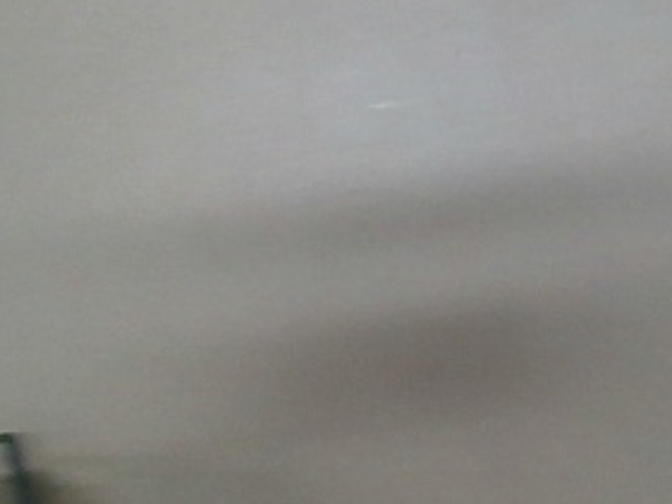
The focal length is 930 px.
Prompt: Does the gap between the lens and pixel column 82, row 443 exceed 30 cm?
Response: Yep

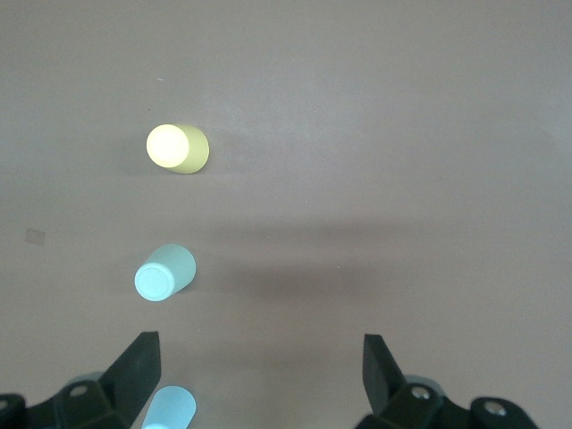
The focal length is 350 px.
Prompt: Does the gap between the lens and pixel column 67, row 374 exceed 35 cm?
Response: Yep

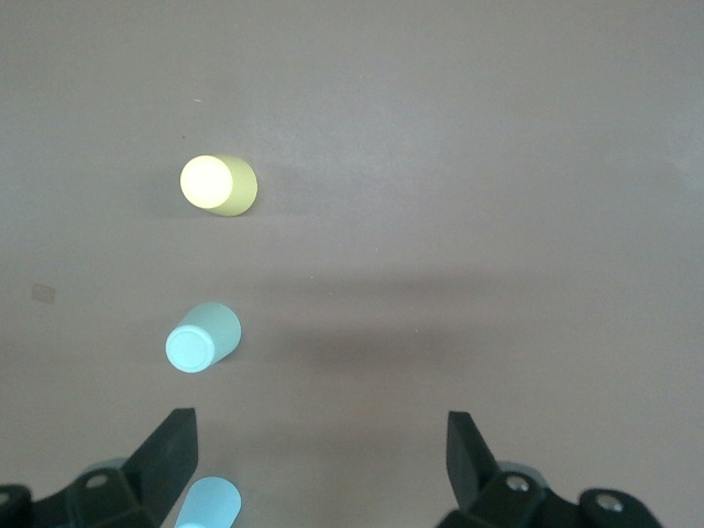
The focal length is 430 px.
Prompt: Does the gap between the lens and pixel column 433, row 235 exceed 41 cm?
Response: Yep

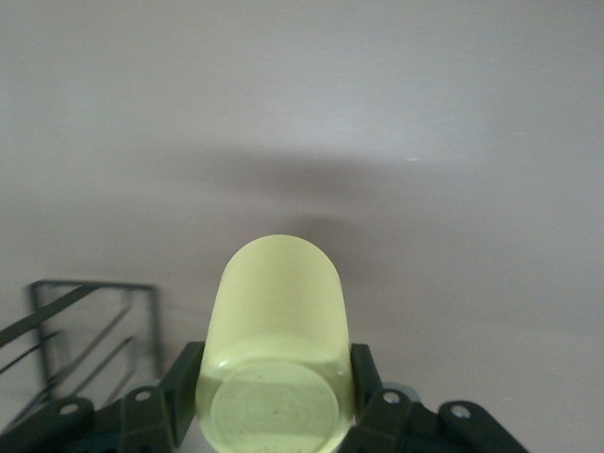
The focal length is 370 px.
Prompt: Does the gap between the lens and pixel column 41, row 74 exceed 20 cm?
Response: Yep

